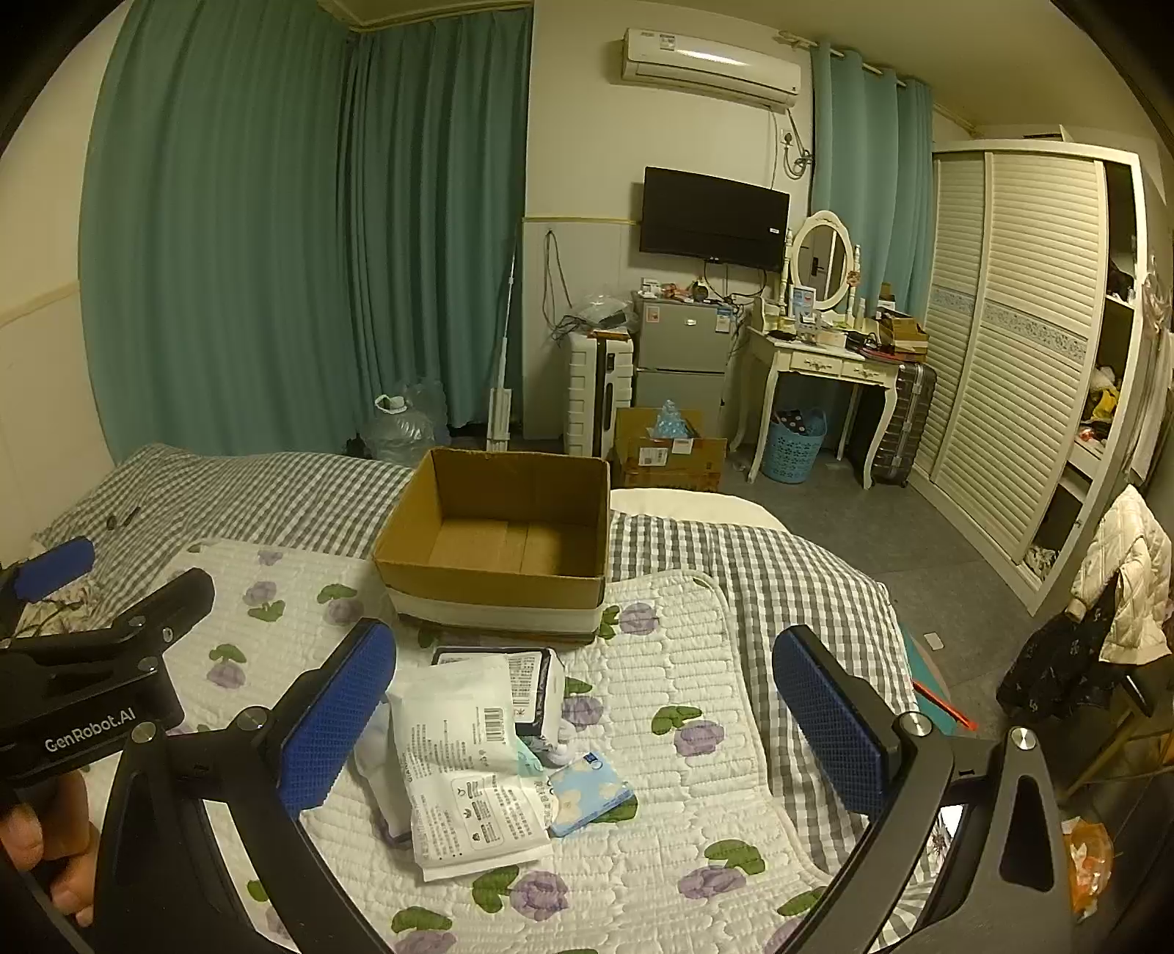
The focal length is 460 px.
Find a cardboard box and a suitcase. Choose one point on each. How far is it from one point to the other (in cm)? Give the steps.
Cardboard box: at (642, 461), depth ≈ 168.8 cm
Suitcase: at (915, 379), depth ≈ 177.1 cm
Difference in the image plane ≈ 150.1 cm
Depth difference = 177.1 − 168.8 = 8.3 cm
Straight-line distance = √(difference in the image plane² + depth difference²) = √(150.1² + 8.3²) = 150.3 cm
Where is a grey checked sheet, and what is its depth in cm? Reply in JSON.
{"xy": [266, 488], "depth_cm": 60.7}
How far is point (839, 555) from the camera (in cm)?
161.5
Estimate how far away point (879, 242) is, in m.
1.76
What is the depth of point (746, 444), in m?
2.26
